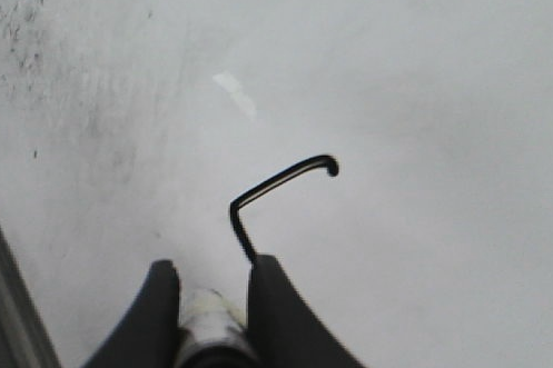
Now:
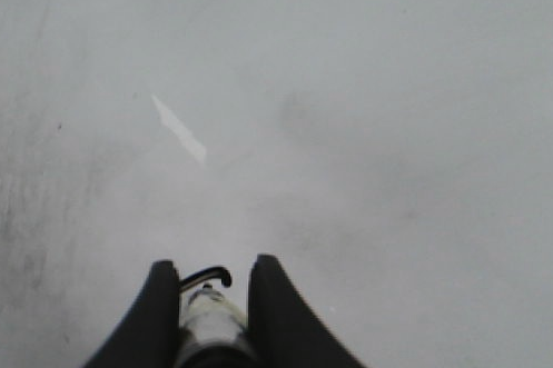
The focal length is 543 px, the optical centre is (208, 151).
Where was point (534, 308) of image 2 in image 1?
out of view
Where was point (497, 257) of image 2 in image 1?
out of view
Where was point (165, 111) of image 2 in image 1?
out of view
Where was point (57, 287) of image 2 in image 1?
[148, 183]
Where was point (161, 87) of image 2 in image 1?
out of view
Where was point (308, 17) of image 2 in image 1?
out of view
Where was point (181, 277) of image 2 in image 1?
on the gripper
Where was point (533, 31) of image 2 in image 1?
out of view
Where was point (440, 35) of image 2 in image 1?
out of view
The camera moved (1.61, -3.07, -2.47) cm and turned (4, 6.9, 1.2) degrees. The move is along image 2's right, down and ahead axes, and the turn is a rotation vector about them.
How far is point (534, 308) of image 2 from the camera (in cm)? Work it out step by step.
Same point in image 1: out of view, so can't triangulate
Depth by eye ≈ 16.8 cm
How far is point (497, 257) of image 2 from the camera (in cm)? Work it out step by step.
Same point in image 1: out of view, so can't triangulate
Depth by eye ≈ 17.5 cm
